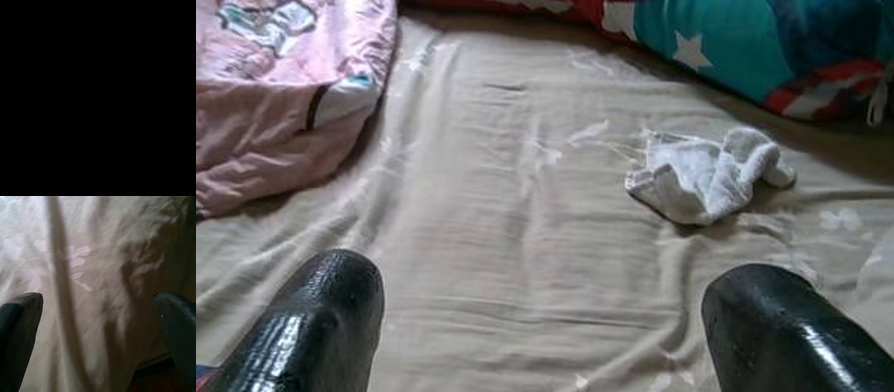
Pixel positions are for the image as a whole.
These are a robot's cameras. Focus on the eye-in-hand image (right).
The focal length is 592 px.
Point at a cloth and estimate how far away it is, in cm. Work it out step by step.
Position in the image: (704, 174)
Edges: (624, 182), (794, 171)
Size in pixels = √((794 - 624)² + (182 - 171)²) = 170 px
True size ≈ 19.7 cm
Distance = focal length × true size / size in pixels = 592 × 19.7 / 170 = 68.6 cm
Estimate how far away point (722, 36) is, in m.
0.736
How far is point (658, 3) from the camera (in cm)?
79.8
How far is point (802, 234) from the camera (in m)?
0.609
